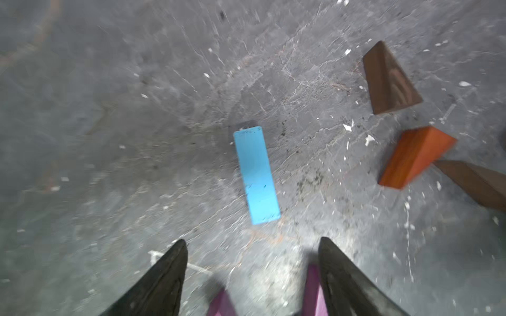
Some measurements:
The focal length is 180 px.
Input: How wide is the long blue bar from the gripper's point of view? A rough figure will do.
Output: 3 cm
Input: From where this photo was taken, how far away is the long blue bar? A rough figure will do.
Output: 17 cm
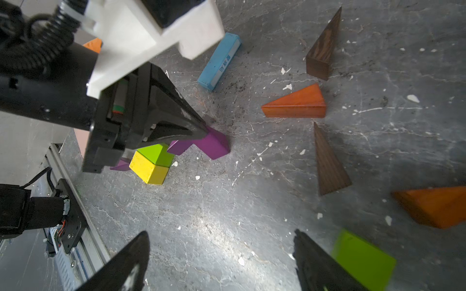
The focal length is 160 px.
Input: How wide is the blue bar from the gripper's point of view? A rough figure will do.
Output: 3 cm
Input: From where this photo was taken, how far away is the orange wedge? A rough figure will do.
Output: 17 cm
